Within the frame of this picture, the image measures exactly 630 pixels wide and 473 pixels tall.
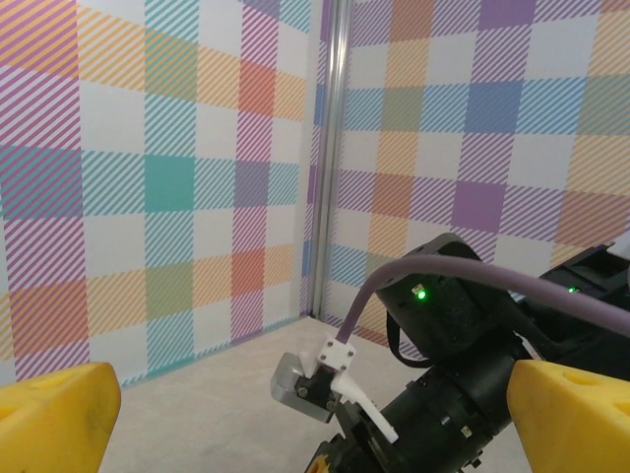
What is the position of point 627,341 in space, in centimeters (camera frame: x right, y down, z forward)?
(17.0, 5.5, 20.5)

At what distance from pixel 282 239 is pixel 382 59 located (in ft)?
1.43

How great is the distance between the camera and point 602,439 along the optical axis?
0.216ft

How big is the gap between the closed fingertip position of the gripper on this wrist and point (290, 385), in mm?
155

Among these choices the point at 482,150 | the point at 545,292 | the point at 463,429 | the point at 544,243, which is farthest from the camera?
the point at 482,150

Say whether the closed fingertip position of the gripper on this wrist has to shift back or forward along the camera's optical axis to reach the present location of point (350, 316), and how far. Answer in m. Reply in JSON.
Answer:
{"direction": "forward", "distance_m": 0.129}

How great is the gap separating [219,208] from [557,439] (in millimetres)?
664

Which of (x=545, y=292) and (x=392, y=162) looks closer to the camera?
(x=545, y=292)

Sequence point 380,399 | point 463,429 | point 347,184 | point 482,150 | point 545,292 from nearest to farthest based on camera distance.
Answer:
point 545,292, point 463,429, point 380,399, point 482,150, point 347,184

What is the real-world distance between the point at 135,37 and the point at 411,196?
1.839ft

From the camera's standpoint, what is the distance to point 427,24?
0.74 meters

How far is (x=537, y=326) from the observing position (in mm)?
252

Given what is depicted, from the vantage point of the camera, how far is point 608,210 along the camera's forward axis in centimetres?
59.6

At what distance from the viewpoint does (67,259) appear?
514mm

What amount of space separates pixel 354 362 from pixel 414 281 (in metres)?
0.50

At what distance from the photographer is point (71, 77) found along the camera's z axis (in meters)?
0.48

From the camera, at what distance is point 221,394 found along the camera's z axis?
1.877 feet

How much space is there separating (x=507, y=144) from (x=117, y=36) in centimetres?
63.7

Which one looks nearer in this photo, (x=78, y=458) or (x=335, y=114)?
(x=78, y=458)

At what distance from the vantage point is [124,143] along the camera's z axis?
0.55 meters

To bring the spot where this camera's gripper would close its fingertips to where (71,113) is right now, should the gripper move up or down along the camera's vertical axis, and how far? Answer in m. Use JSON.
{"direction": "up", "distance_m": 0.194}

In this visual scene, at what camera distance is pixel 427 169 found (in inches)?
30.37

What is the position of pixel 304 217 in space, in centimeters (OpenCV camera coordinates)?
(-1.1, -4.7, 89.7)

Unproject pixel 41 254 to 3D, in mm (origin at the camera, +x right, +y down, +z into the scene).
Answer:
(-343, 22, 490)

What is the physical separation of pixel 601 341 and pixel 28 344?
1.970 feet

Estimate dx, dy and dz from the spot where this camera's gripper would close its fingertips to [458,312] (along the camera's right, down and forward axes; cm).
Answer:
(9.2, 1.2, 14.8)
